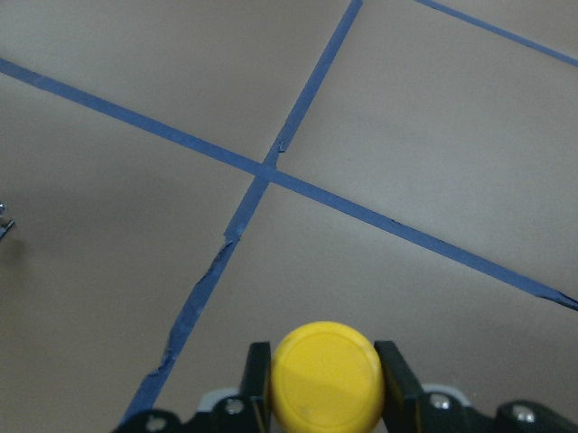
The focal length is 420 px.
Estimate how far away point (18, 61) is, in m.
0.282
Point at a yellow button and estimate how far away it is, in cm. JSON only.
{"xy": [328, 385], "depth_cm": 13.4}
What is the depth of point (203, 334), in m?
0.219
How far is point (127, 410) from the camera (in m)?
0.198
